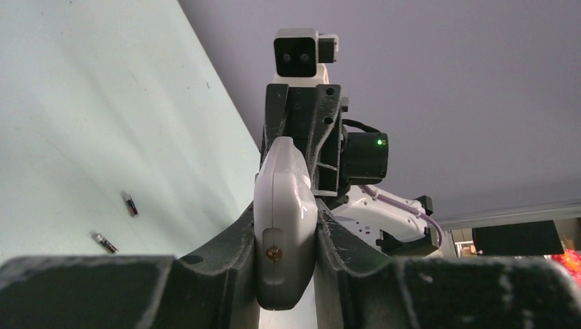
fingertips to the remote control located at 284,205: 5.1 centimeters.
